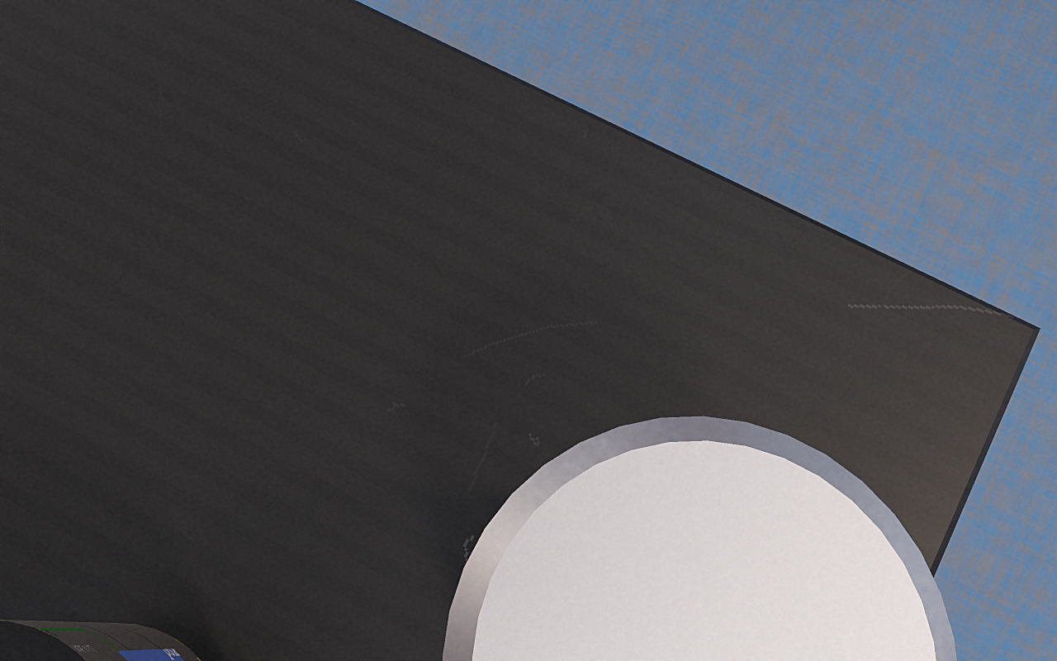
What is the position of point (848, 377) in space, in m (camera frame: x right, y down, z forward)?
(0.077, 0.011, 0.277)

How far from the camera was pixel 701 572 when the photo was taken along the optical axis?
146 millimetres

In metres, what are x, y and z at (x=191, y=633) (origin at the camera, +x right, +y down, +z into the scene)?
(-0.077, 0.069, 0.263)

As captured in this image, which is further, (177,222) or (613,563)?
(177,222)

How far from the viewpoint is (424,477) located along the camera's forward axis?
27.2 centimetres

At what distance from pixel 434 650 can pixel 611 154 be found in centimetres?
12.9

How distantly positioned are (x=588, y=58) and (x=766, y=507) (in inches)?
37.75

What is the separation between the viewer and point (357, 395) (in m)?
0.277

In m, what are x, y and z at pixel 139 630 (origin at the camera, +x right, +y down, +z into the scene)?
(-0.080, 0.062, 0.237)

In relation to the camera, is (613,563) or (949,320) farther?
(949,320)

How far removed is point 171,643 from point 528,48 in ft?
2.933

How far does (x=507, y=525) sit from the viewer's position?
0.150 metres

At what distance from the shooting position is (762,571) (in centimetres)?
14.6

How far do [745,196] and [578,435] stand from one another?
2.92 inches

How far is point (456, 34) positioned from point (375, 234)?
0.826 meters

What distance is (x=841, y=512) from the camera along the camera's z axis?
5.82 inches

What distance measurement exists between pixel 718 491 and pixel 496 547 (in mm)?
30

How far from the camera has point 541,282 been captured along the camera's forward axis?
284 mm

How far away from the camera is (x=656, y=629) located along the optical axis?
144mm

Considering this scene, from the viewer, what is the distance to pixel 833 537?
0.147 m
